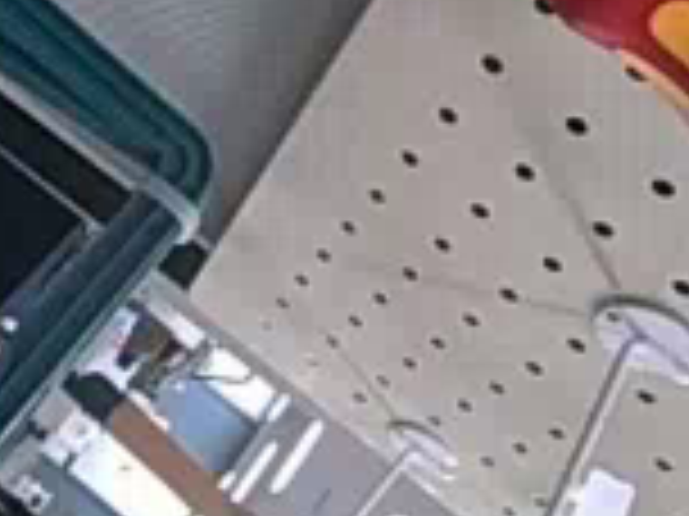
What depth would a depth sensor at the camera report for the point at (315, 106)?
[A] 17.6 centimeters
[B] 34.5 centimeters
[B] 34.5 centimeters

Answer this for the image: the point at (437, 52) closer to the camera than the point at (451, 237)?
[A] Yes
[B] No
[A] Yes

Ranking the point at (274, 43) and the point at (482, 65) by distance from the camera, which comes out farther?
[A] the point at (482, 65)
[B] the point at (274, 43)
[B] the point at (274, 43)

